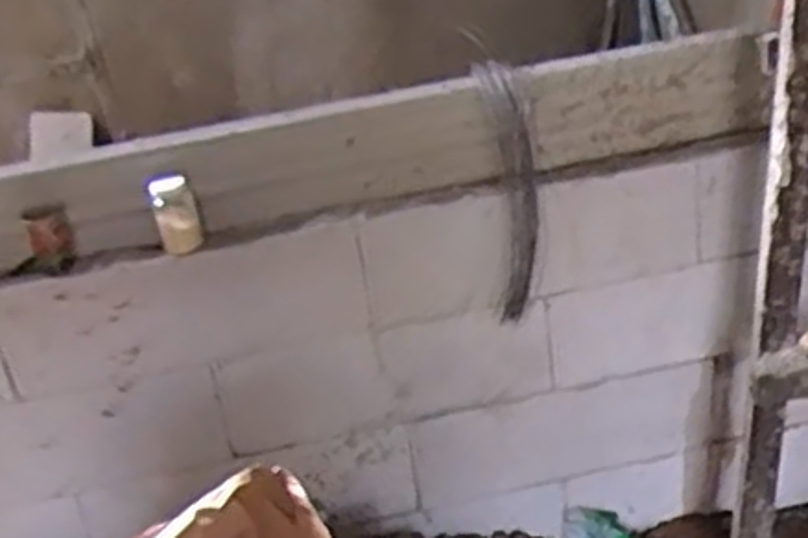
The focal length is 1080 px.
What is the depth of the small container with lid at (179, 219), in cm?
166.2
